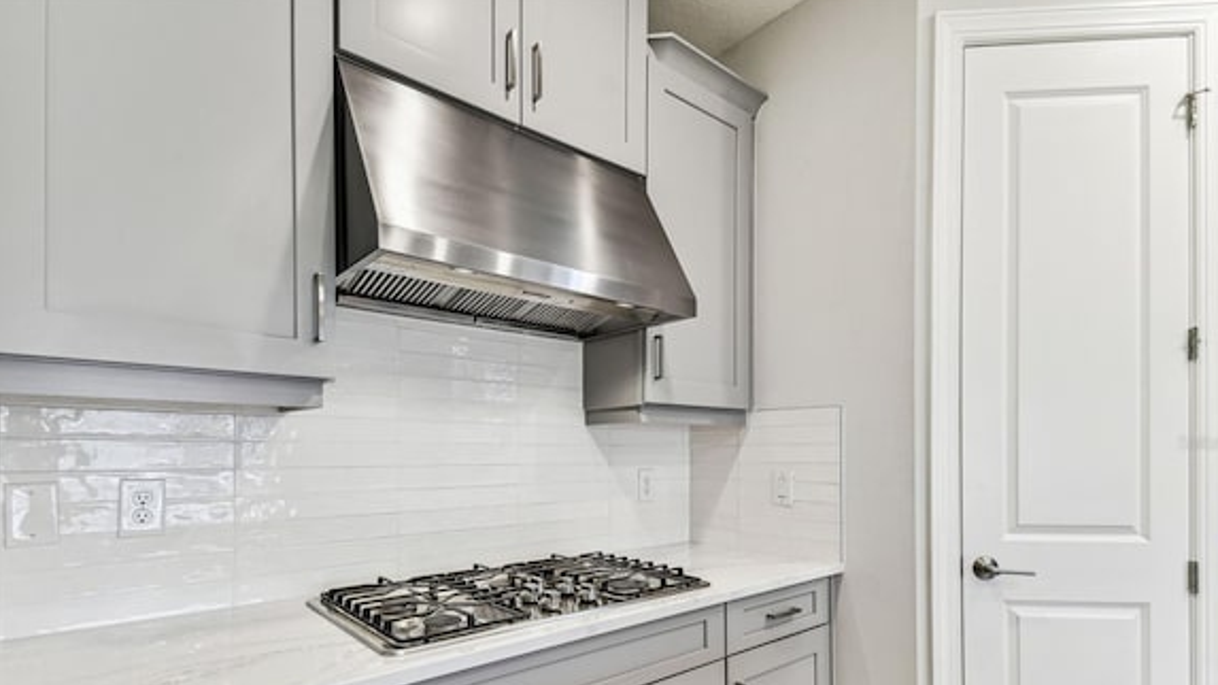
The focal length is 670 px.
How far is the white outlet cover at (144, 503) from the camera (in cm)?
141.0
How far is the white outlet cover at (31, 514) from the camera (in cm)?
128.8
